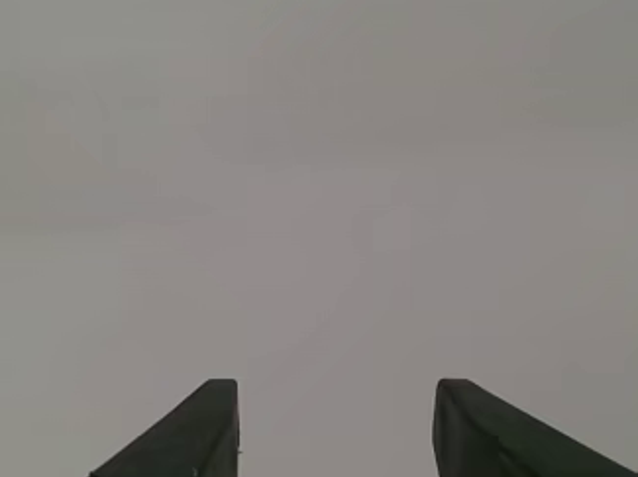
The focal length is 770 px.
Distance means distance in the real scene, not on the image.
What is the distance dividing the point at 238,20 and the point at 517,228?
166 mm

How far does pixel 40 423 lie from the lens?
12.11 inches

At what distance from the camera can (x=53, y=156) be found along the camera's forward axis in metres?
0.348

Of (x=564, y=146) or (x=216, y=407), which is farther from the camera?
(x=564, y=146)

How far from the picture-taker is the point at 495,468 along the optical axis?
83mm

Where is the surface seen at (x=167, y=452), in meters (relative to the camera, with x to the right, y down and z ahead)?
(-0.016, 0.022, 0.077)

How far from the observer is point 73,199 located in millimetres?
342

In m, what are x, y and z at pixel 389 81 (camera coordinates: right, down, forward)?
(0.033, -0.075, 0.377)

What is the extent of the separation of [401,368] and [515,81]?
0.502ft

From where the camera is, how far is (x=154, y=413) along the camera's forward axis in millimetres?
314

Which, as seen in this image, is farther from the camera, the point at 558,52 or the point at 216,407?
the point at 558,52

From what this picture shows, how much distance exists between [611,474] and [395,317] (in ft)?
0.861

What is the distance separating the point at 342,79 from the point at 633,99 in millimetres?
141

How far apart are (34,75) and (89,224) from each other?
0.082 m

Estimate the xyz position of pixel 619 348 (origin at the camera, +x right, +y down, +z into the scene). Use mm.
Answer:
(130, 48, 342)

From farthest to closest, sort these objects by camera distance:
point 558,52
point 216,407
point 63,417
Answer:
point 558,52 → point 63,417 → point 216,407

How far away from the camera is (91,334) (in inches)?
12.70

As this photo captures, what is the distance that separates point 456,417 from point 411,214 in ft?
0.864

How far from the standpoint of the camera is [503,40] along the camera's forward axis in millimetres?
391

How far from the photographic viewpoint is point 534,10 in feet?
1.309

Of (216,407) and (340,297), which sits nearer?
(216,407)

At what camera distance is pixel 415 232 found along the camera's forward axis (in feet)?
1.154

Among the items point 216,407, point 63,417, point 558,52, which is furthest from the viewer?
point 558,52
